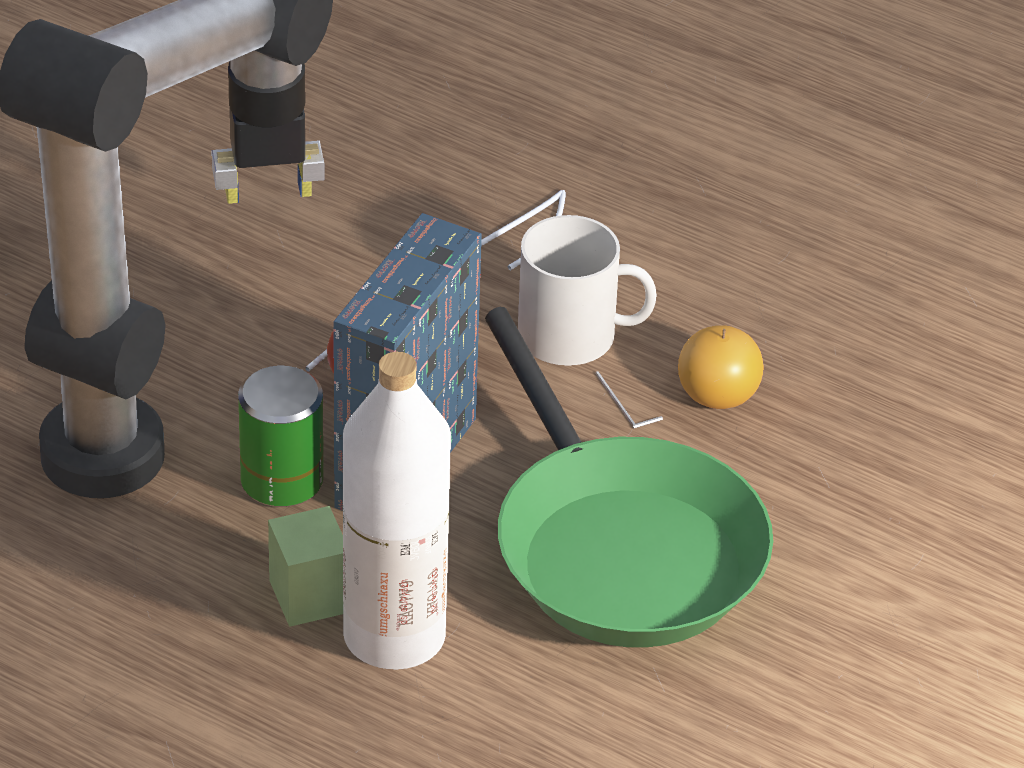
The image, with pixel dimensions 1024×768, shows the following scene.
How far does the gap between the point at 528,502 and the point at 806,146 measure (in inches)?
24.04

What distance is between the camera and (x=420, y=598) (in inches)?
120.99

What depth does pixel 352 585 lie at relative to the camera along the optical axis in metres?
3.08

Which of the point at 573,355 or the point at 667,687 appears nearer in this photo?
the point at 667,687

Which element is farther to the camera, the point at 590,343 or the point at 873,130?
the point at 873,130

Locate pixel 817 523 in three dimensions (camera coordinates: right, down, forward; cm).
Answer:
(27.2, 12.4, 326.9)

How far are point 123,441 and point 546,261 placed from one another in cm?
44.9

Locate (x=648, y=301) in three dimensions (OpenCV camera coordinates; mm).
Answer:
(126, -76, 3397)

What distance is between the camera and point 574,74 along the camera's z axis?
3737 mm

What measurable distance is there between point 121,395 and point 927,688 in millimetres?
738

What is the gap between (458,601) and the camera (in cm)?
318.5

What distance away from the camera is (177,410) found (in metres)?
3.35

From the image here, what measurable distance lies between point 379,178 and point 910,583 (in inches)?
28.45

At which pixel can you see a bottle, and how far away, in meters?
(395, 521), 3.004 meters

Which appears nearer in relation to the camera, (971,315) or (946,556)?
(946,556)

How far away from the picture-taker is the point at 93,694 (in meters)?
3.09

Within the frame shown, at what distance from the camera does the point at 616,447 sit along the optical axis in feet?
10.75

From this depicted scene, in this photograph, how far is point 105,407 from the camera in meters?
3.22

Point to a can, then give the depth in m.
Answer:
[281,436], 3.200 m
